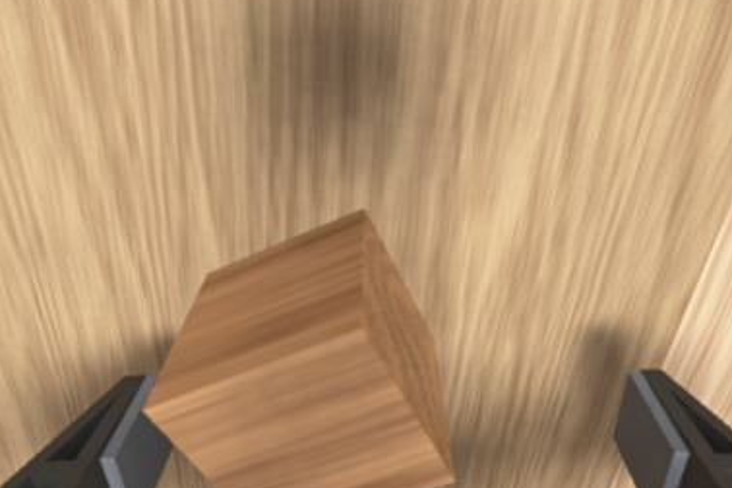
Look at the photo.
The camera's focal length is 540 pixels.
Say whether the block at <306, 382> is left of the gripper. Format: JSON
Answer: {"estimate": true}
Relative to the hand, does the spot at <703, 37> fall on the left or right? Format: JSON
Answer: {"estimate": "right"}
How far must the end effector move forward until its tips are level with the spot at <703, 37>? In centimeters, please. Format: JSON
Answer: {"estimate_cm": 2.0}
